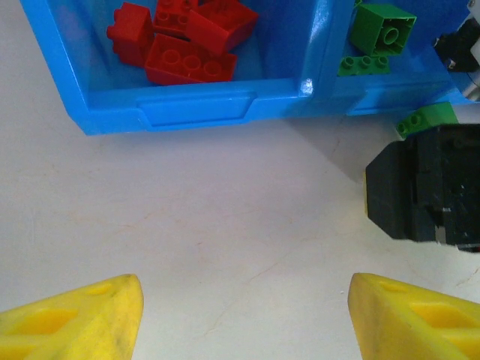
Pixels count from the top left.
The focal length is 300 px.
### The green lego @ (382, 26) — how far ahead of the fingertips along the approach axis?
0.210 meters

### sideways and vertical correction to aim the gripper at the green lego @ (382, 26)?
right: 0.117 meters, up: 0.082 meters

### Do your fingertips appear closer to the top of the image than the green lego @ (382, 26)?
no

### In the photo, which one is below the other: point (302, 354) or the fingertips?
point (302, 354)

